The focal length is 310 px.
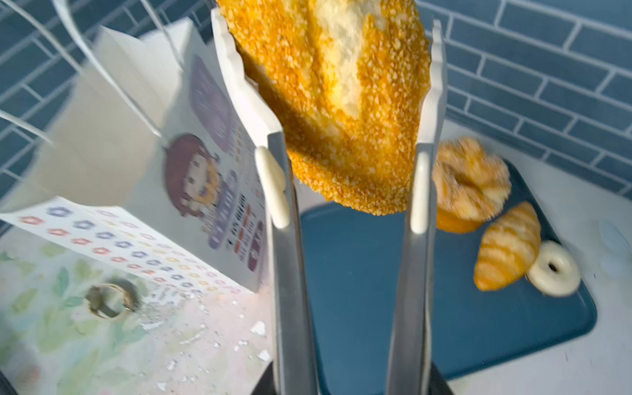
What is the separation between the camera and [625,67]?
35.1cm

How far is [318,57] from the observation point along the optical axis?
0.376 ft

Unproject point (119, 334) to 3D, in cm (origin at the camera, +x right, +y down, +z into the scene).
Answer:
(-28.8, 19.1, 49.6)

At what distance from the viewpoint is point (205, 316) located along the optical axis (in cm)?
48.5

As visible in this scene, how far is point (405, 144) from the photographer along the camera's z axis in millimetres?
124

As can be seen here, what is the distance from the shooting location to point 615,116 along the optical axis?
39.6 centimetres

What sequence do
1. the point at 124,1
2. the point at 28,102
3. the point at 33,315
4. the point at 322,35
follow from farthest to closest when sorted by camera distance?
the point at 124,1 > the point at 28,102 > the point at 33,315 > the point at 322,35

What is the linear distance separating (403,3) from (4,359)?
69.5cm

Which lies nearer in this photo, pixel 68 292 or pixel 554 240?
pixel 554 240

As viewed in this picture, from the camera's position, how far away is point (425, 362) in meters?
0.068

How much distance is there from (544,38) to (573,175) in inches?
9.78

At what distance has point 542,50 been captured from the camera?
15.72 inches

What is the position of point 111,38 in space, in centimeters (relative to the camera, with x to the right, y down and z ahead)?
(-21.3, -15.6, 35.2)

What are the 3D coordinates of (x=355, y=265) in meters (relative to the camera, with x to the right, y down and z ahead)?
(0.062, 0.097, 0.472)

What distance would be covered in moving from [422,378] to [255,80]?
4.24 inches

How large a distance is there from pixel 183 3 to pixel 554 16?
731 millimetres

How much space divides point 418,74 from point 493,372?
0.416 metres

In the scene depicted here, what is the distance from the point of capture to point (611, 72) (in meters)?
0.363

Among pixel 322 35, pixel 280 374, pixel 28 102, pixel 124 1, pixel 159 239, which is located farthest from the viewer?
pixel 124 1

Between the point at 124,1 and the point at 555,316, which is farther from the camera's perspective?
the point at 124,1

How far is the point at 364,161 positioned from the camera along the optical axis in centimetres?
13.0

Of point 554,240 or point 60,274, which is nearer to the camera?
point 554,240

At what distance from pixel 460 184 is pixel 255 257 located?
0.309 metres
